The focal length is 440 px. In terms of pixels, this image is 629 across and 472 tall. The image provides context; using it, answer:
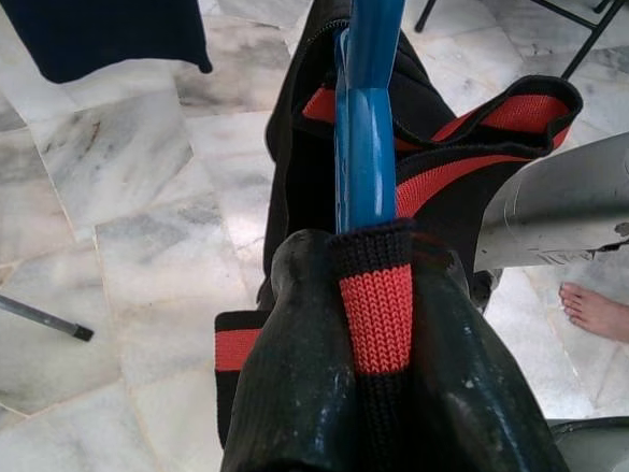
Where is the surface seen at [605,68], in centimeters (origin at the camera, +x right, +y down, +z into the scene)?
(89.5, -51.5, 129.2)

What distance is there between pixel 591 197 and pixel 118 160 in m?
0.991

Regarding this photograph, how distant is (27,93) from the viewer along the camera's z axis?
1.080 metres

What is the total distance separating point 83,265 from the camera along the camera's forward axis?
3.030 ft

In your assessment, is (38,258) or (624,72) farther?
(624,72)

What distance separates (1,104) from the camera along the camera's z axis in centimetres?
106.4

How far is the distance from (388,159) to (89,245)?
0.999 m

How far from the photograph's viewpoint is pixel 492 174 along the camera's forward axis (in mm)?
130

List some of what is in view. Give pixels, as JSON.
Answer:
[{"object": "blue hanger", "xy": [365, 159]}]

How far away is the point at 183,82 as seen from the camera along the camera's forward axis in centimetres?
112.1

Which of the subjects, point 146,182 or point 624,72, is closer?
point 146,182

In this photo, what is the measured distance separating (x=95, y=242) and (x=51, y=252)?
0.296 ft

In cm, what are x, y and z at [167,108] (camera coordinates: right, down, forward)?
(-36.5, -31.9, 108.6)

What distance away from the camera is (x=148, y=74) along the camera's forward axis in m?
1.121

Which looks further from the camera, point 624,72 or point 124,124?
point 624,72

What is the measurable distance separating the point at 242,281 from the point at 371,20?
0.879m

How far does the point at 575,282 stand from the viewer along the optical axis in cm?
98.2

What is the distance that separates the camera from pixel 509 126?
0.377 feet
